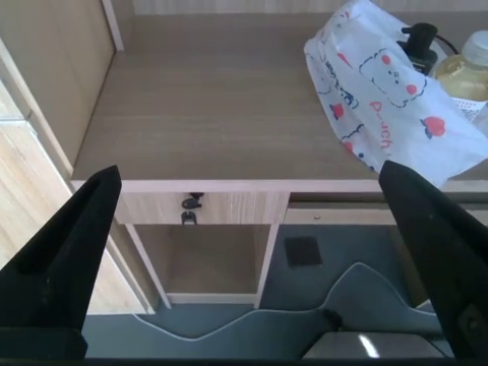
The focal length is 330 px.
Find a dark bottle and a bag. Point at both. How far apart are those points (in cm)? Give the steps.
Dark bottle: at (422, 32), depth ≈ 44.5 cm
Bag: at (399, 122), depth ≈ 39.0 cm
Gap in the image plane ≈ 14.9 cm
Depth gap = 44.5 − 39.0 = 5.5 cm
Straight-line distance = √(gap in the image plane² + depth gap²) = √(14.9² + 5.5²) = 15.9 cm
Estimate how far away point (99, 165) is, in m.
0.464
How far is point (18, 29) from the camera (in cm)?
32.7
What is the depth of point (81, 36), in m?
0.483
